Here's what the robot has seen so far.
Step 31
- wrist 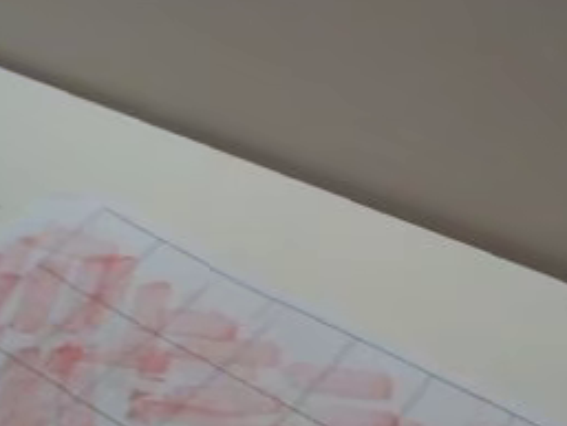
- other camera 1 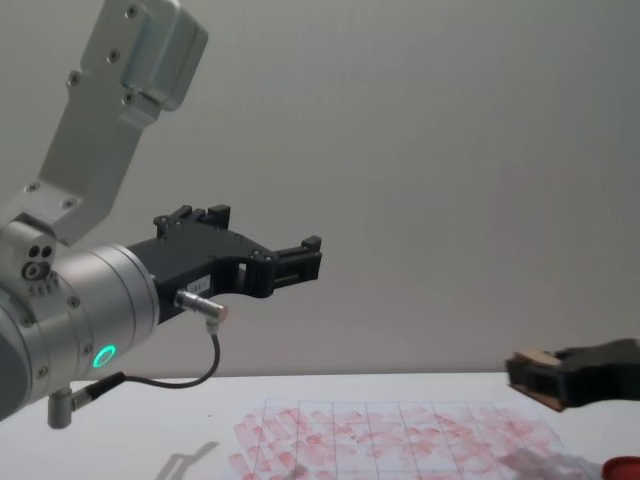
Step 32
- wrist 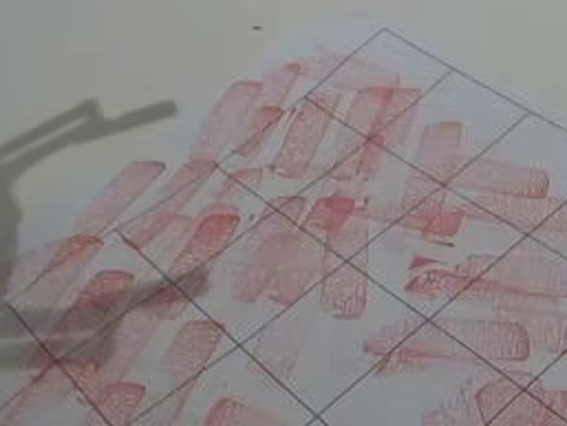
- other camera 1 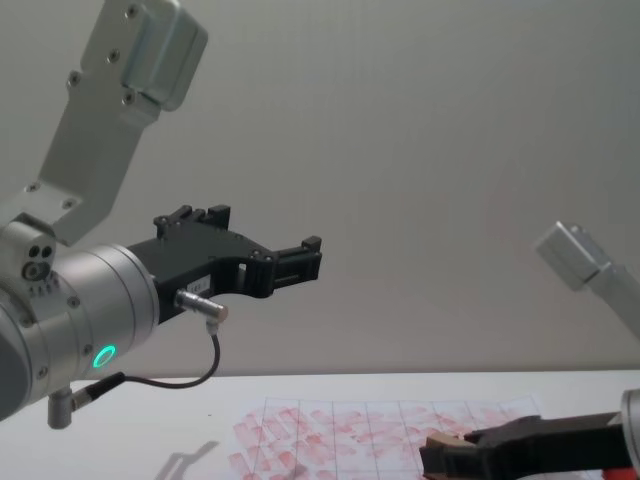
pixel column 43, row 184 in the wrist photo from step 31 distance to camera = 40.0 centimeters
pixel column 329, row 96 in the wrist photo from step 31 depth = 36.0 centimeters
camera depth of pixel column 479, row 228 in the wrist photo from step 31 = 34.8 centimeters
